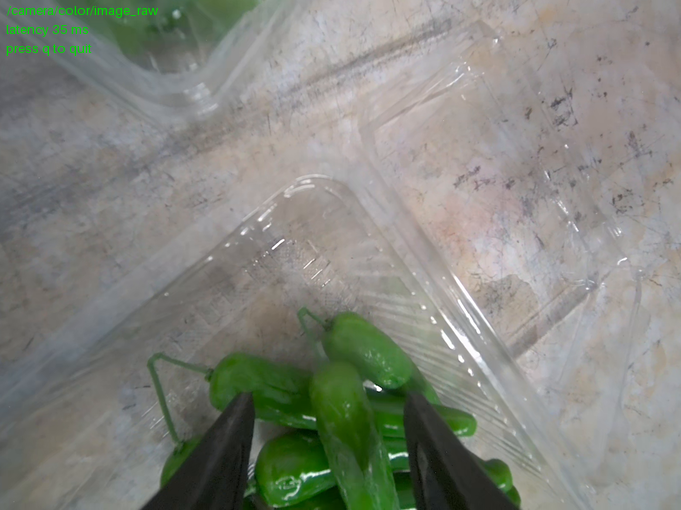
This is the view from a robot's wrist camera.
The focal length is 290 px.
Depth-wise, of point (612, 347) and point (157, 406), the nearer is point (157, 406).
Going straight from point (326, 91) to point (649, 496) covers 12.2 in.
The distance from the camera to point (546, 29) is 6.8 in.
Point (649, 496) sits 7.7 in from the camera.
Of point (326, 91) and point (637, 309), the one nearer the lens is point (326, 91).
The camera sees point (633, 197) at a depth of 7.5 in.
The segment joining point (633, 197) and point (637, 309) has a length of 2.7 in.
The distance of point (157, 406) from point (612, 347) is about 10.1 in.
